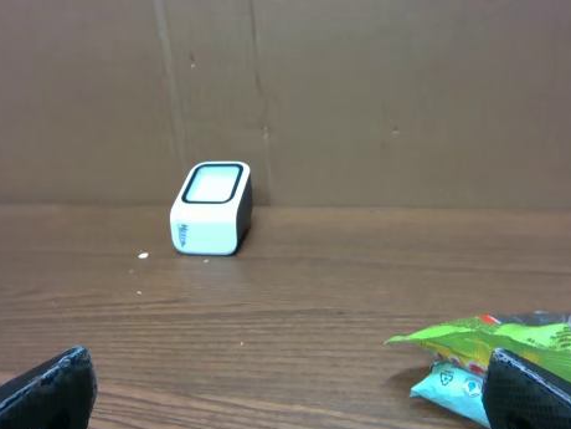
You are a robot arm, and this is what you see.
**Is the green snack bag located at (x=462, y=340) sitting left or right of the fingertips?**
right

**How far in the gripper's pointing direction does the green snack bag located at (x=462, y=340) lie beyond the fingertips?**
about 13.8 cm

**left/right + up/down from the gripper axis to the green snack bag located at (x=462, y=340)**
11.5 cm to the right, 11.0 cm down

